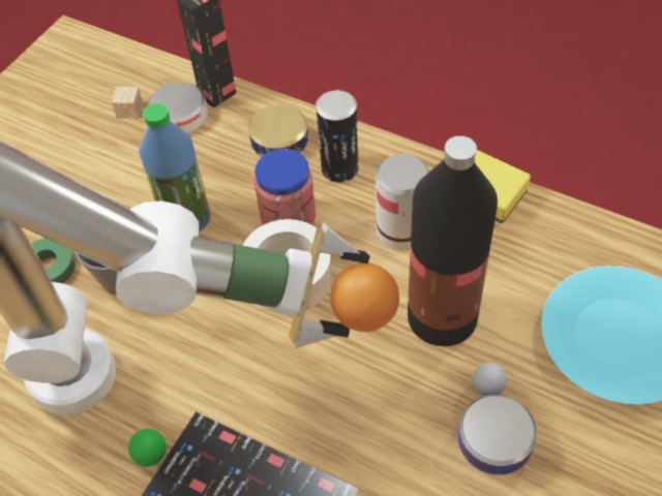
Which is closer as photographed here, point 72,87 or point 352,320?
point 352,320

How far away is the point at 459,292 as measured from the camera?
0.98m

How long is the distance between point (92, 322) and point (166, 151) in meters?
0.24

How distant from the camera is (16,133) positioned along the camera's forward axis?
4.328ft

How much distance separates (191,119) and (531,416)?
0.64m

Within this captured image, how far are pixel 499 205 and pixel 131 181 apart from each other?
51.6 centimetres

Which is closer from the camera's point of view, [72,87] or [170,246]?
[170,246]

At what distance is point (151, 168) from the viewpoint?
1083 millimetres

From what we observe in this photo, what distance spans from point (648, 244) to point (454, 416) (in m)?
0.36

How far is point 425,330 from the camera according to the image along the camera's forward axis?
1.05 meters

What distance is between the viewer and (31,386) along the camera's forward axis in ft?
3.37

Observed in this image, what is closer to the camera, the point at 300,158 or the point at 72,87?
the point at 300,158

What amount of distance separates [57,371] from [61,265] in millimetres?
217

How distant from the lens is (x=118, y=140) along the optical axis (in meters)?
1.30

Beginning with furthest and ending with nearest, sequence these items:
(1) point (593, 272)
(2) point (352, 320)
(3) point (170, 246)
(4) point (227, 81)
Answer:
(4) point (227, 81) → (1) point (593, 272) → (2) point (352, 320) → (3) point (170, 246)

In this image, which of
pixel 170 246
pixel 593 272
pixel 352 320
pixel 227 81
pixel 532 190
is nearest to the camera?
pixel 170 246

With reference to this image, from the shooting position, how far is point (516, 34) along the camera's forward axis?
245.8 cm

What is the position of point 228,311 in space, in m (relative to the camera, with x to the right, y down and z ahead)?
(-0.131, 0.081, 1.117)

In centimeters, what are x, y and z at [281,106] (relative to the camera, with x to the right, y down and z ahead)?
(-7.1, -20.5, 127.7)

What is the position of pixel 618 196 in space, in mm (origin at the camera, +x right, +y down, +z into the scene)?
(688, -123, 2105)

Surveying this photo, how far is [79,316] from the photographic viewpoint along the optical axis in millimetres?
983

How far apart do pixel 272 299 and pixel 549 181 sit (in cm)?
138.8

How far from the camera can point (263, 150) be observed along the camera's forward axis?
4.094 ft
